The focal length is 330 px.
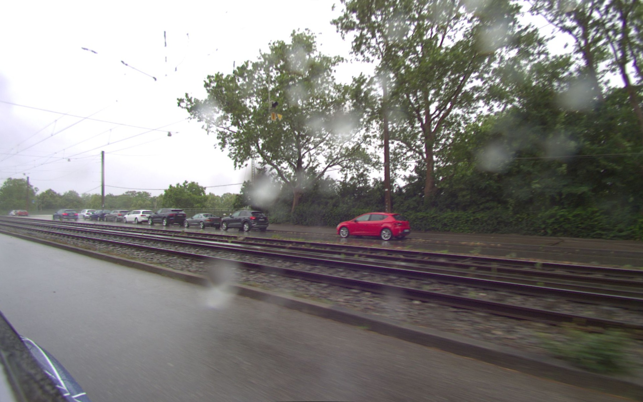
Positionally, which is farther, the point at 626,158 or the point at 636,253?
the point at 626,158

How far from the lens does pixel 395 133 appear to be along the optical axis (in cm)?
2547

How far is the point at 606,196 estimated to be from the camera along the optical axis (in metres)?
17.3

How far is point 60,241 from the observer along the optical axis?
13892mm

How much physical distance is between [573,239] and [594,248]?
2528mm

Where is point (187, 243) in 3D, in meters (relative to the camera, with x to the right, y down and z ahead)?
(-5.09, 1.66, 13.15)

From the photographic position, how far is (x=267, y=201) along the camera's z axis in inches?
1263

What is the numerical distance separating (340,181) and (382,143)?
5.05 metres

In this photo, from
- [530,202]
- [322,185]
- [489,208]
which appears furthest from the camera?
[322,185]

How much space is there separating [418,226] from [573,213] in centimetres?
826

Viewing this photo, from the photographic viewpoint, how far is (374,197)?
28678 mm

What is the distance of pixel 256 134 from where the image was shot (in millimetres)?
24639

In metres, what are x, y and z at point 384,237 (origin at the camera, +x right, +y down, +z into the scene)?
(3.51, 1.89, 17.23)

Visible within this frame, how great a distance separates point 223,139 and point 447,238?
20.5 metres

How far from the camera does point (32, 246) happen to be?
1329 centimetres

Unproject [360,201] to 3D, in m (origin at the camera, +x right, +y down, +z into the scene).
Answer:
(3.60, 0.13, 27.18)

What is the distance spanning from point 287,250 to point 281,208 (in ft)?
67.8

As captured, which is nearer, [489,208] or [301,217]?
[489,208]

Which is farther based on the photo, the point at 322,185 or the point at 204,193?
the point at 204,193

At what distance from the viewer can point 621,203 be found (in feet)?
54.1

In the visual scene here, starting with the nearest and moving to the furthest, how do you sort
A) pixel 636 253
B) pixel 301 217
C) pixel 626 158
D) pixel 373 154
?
pixel 636 253 < pixel 626 158 < pixel 301 217 < pixel 373 154

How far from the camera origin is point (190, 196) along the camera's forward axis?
51.1 m

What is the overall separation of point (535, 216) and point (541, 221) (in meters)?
0.41
